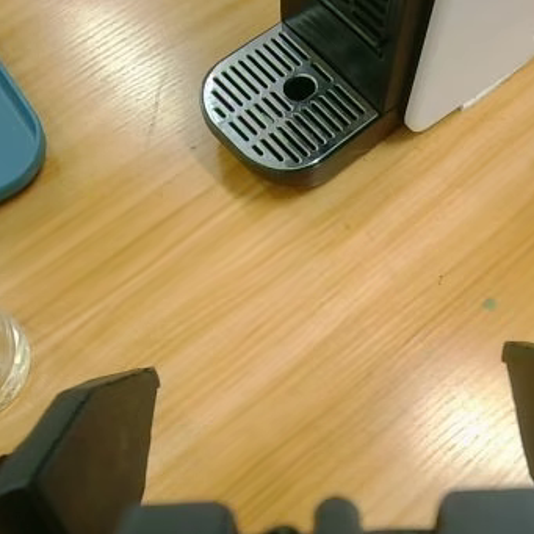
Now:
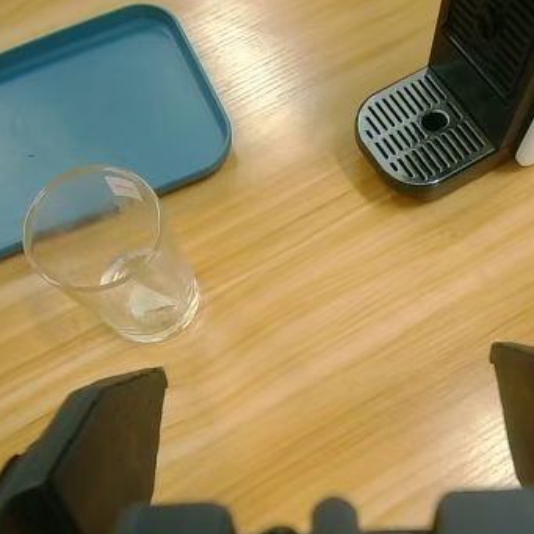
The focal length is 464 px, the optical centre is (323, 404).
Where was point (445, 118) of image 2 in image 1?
[312, 82]
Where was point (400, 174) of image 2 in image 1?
[267, 159]
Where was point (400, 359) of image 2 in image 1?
[306, 390]
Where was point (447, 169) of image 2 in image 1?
[324, 146]
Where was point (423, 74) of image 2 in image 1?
[277, 31]
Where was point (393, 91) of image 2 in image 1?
[243, 56]
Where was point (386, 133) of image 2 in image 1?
[241, 110]
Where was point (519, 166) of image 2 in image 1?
[411, 133]
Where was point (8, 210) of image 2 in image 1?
out of view
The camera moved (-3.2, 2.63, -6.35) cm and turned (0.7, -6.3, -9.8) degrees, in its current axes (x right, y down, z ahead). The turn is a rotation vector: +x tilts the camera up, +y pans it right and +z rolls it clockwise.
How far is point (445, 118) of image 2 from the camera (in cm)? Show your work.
In image 1: (312, 82)
Lens distortion: small
Without the rotation = (312, 82) rotated by (-0.7, 6.3, 9.8) degrees = (417, 94)
Shift in x = 417 − 445 = -28 px
Pixels from centre = 417 − 323 = 94 px
Depth = (focal length × move right − pixels from centre × move ahead) / shift = (464 × (-3.2) − 94 × (-6.35)) / (-28) = (-1484.8 − (-596.9)) / (-28) = -887.9 / (-28) = 31.7 cm
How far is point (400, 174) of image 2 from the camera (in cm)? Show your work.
In image 1: (267, 159)
Lens distortion: small
Without the rotation = (267, 159) rotated by (-0.7, 6.3, 9.8) degrees = (360, 165)
Shift in x = 360 − 400 = -40 px
Pixels from centre = 360 − 323 = 37 px
Depth = (focal length × move right − pixels from centre × move ahead) / shift = (464 × (-3.2) − 37 × (-6.35)) / (-40) = (-1484.8 − (-234.95)) / (-40) = -1249.85 / (-40) = 31.2 cm
